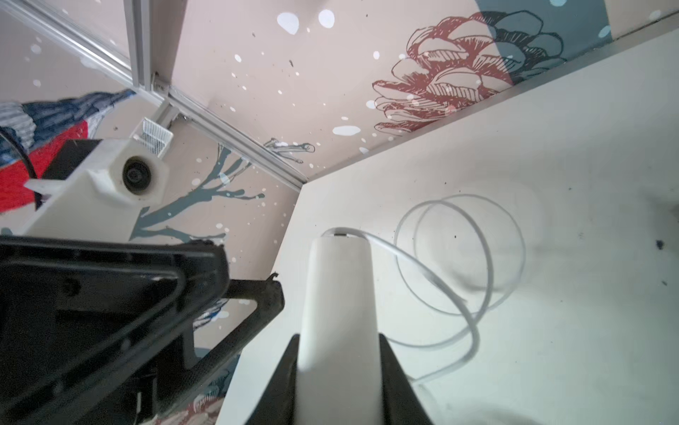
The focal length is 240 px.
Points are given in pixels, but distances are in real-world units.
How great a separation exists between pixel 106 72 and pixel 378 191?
0.617m

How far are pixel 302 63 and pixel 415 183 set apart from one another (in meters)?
0.265

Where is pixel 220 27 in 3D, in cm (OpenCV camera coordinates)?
(-19.3, -27.7, 39.0)

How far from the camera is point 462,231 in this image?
26.4 centimetres

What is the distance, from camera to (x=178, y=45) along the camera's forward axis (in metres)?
0.446

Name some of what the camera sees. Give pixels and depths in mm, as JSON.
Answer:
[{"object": "white charger", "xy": [338, 280], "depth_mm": 82}]

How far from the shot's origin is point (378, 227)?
0.371m

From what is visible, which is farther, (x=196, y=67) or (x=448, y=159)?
(x=196, y=67)

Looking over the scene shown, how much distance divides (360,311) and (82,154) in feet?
0.550

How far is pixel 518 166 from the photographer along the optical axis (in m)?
0.248

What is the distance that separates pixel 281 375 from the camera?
0.071m

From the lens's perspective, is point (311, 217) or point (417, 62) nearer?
point (417, 62)

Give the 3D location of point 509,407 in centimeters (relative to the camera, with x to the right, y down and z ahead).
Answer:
(12.8, 13.9, 17.8)

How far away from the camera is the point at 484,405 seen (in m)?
0.189

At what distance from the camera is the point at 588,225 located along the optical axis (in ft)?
0.614

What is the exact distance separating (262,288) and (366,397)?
0.286ft

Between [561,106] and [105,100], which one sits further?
[105,100]

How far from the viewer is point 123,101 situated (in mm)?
517
